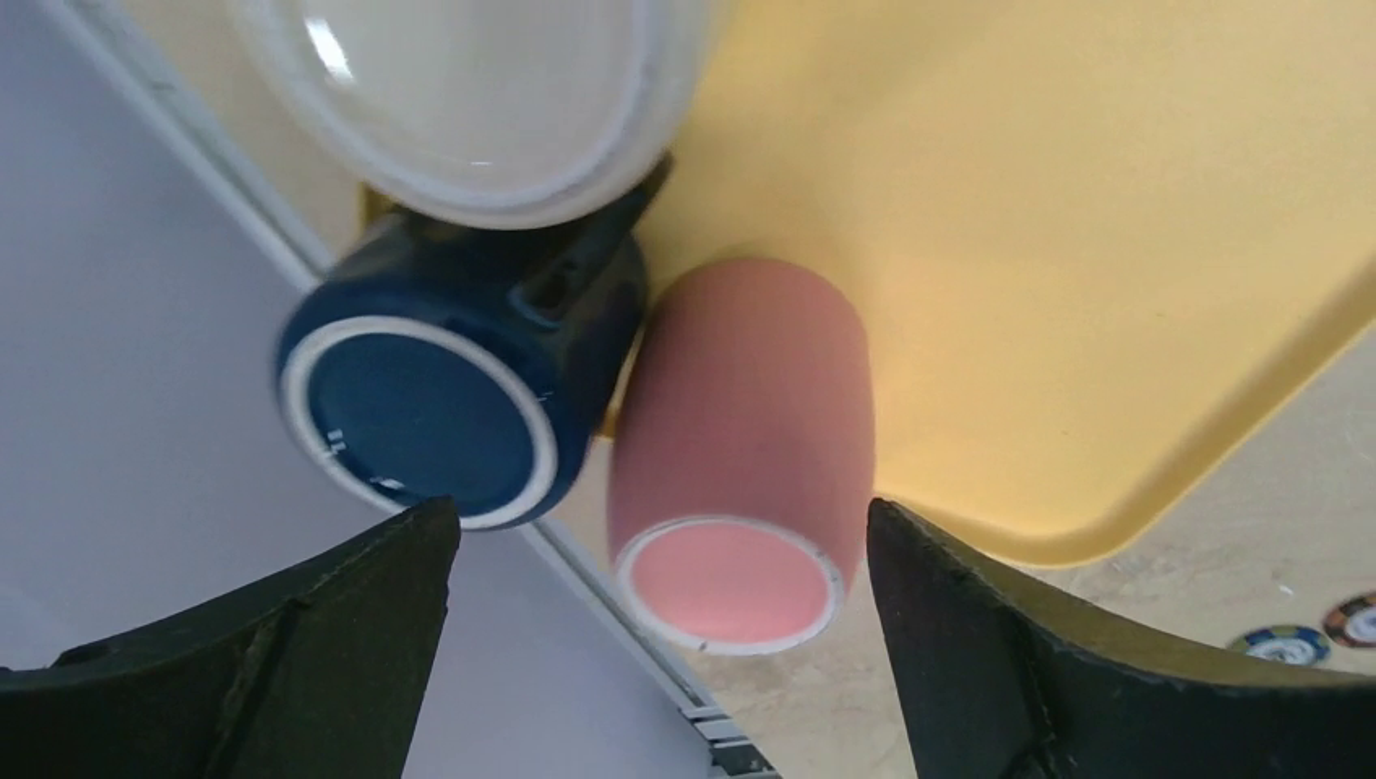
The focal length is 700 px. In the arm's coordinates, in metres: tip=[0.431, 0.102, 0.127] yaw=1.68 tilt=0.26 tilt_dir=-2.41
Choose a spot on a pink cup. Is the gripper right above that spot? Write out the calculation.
Pink cup: pixel (737, 422)
Where the gripper would land: (685, 418)
Gap right in the image ≈ 0.013 m
Gap up in the image ≈ 0.001 m
Image right, in the arm's axes = (cos(yaw), sin(yaw)) = (cos(1.68), sin(1.68)) = (-0.109, 0.994)
Image up, in the arm's axes = (-sin(yaw), cos(yaw)) = (-0.994, -0.109)
Move = gap right · image right + gap up · image up = 0.013 · (-0.109, 0.994) + 0.001 · (-0.994, -0.109) = (-0.002, 0.013) m
Target = tip + move = (0.431, 0.102) + (-0.002, 0.013) = (0.429, 0.115) m
Length of the move = √((-0.002)² + 0.013²) = 0.013 m
Lined up (within 0.02 m)? 0.013 < 0.02, so yes
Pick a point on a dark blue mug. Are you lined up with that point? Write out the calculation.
Dark blue mug: pixel (430, 391)
Where the gripper would land: (685, 418)
Gap right in the image ≈ -0.061 m
Gap up in the image ≈ 0.008 m
Image right, in the arm's axes = (cos(yaw), sin(yaw)) = (cos(1.68), sin(1.68)) = (-0.109, 0.994)
Image up, in the arm's axes = (-sin(yaw), cos(yaw)) = (-0.994, -0.109)
Move = gap right · image right + gap up · image up = -0.061 · (-0.109, 0.994) + 0.008 · (-0.994, -0.109) = (-0.001, -0.062) m
Target = tip + move = (0.431, 0.102) + (-0.001, -0.062) = (0.430, 0.040) m
Length of the move = √((-0.001)² + (-0.062)²) = 0.062 m
Lined up (within 0.02 m)? 0.062 ≥ 0.02, so no
